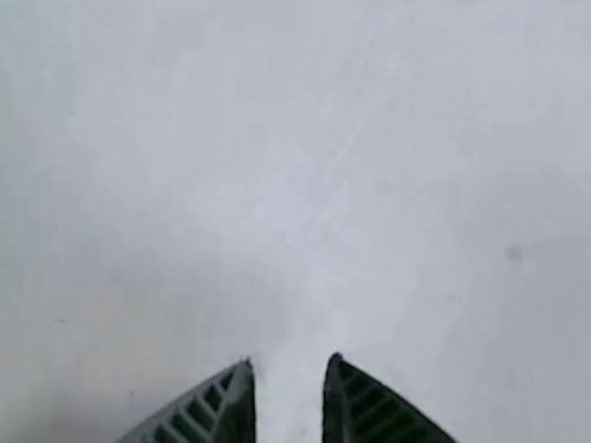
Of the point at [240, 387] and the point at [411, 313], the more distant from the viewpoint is the point at [411, 313].
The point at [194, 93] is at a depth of 182 mm.
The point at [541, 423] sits 165 mm from the camera.
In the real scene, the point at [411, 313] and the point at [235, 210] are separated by 51 mm, point to point.
